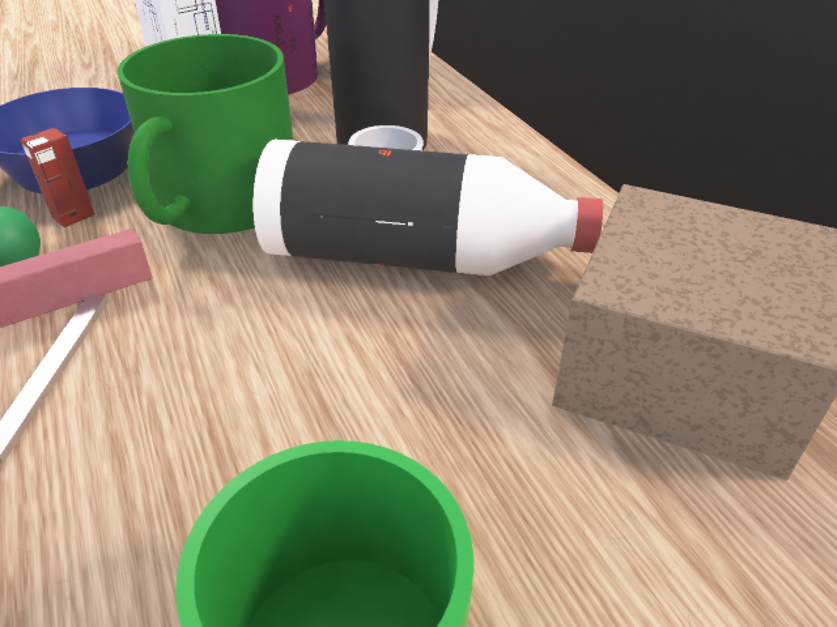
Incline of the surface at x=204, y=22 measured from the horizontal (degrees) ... 90 deg
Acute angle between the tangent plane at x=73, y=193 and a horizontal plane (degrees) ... 90 deg
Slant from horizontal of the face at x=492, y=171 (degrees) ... 11 deg
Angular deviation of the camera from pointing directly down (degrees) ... 49 deg
